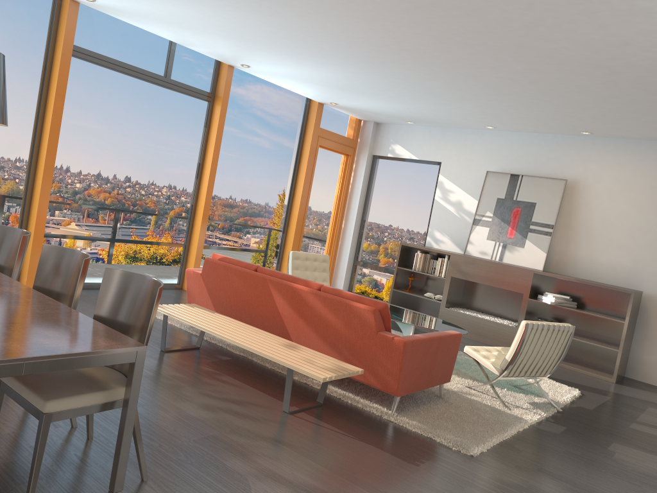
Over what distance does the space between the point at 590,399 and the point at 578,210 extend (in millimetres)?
3043

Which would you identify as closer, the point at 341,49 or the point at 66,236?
the point at 341,49

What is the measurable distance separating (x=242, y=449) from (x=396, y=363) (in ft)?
4.52

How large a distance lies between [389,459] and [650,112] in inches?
195

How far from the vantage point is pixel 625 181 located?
7714mm

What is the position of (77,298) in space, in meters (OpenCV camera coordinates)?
(-1.40, 0.32, 3.18)

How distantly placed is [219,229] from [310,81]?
8.15 ft

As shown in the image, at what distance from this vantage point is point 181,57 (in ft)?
24.1

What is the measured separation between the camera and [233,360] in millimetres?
5068

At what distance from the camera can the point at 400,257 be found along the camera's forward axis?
9034mm

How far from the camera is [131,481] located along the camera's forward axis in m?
2.78

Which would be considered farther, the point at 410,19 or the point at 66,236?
the point at 66,236

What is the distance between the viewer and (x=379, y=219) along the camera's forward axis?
10.2 m

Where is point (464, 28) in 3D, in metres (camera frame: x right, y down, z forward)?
(1.13, -1.76, 4.70)

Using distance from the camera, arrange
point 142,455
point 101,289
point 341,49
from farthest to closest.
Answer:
point 341,49 → point 101,289 → point 142,455

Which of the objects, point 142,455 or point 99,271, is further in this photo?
point 99,271

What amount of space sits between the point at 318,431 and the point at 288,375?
17.4 inches

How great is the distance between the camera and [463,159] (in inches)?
362

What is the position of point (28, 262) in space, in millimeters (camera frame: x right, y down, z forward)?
(-3228, 230, 6123)

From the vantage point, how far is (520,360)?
5.10m

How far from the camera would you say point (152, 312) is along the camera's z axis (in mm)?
2708

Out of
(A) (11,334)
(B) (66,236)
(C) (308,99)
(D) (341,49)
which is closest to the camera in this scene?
(A) (11,334)

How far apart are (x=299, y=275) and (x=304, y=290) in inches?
116
